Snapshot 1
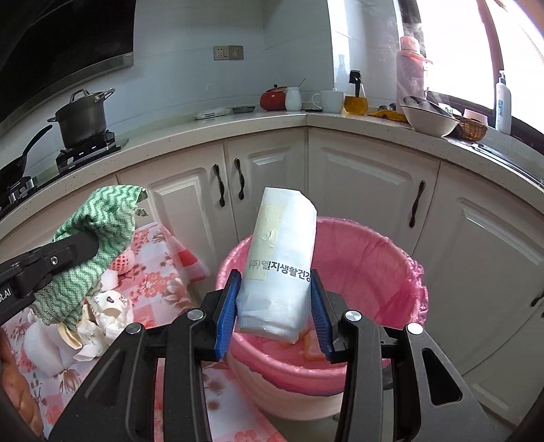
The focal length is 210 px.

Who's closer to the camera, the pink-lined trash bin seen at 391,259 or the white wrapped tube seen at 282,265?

The white wrapped tube.

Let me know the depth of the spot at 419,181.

403 millimetres.

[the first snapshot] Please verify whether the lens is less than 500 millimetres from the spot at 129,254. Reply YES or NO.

YES.

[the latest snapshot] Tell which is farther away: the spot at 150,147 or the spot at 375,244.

The spot at 150,147.

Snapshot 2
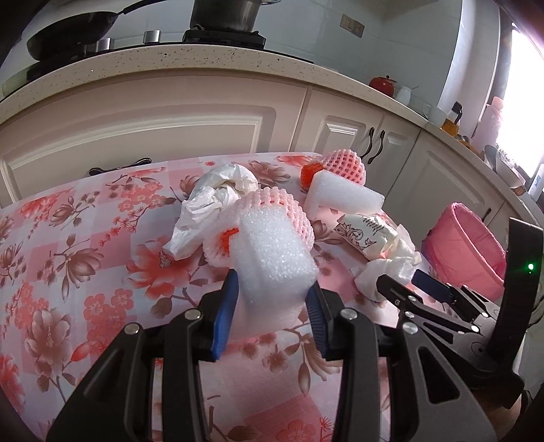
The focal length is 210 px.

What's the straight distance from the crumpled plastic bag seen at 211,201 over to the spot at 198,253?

57 millimetres.

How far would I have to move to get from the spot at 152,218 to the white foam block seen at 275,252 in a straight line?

186 millimetres.

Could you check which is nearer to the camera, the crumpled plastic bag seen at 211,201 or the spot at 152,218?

The crumpled plastic bag seen at 211,201.

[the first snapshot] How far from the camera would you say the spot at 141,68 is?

628 millimetres.

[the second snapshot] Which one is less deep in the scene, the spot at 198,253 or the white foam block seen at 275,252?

The white foam block seen at 275,252.

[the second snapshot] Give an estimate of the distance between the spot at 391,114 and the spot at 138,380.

724 millimetres.

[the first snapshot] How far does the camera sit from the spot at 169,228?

532 millimetres.

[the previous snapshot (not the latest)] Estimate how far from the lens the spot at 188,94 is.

831 millimetres.

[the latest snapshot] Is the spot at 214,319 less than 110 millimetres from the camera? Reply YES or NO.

YES.

